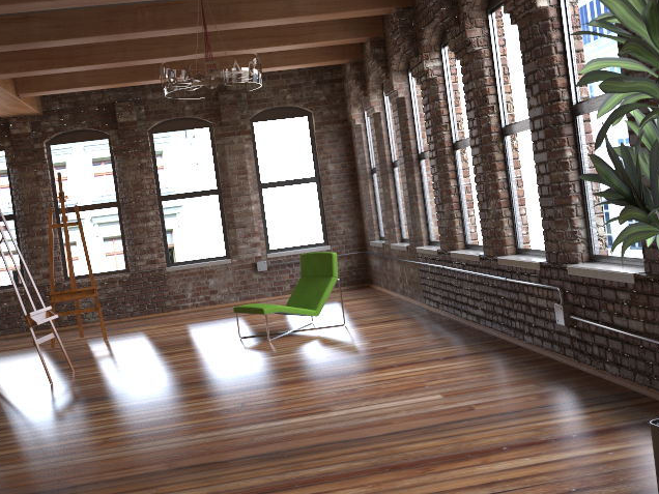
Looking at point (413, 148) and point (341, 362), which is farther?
point (413, 148)

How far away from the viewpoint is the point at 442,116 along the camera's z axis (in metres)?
8.91

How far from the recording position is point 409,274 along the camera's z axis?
433 inches

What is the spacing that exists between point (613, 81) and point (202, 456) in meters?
3.17

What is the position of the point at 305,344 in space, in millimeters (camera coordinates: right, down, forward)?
(-230, 926, 8768)

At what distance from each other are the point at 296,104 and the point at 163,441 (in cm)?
872

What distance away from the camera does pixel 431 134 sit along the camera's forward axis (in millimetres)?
9078

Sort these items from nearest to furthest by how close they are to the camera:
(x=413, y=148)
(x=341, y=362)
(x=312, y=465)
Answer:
1. (x=312, y=465)
2. (x=341, y=362)
3. (x=413, y=148)

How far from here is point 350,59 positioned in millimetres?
11844

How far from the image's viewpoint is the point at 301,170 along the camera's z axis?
1389cm

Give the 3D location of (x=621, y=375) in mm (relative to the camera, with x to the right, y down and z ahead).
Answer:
(1742, 767, 5463)

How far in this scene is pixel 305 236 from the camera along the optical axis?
13.9 m

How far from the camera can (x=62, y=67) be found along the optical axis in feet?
32.6

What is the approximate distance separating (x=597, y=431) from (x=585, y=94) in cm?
233

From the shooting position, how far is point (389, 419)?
5.36m

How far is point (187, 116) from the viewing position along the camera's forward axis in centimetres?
1343

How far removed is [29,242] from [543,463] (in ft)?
34.5

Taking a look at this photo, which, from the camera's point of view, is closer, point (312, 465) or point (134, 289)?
point (312, 465)

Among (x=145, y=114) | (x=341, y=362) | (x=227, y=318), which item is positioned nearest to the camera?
(x=341, y=362)

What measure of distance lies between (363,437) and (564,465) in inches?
50.6

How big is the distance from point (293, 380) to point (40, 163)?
7.64 metres

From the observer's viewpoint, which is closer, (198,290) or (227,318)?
(227,318)

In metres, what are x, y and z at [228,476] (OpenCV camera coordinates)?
(-0.50, 1.15, 4.63)
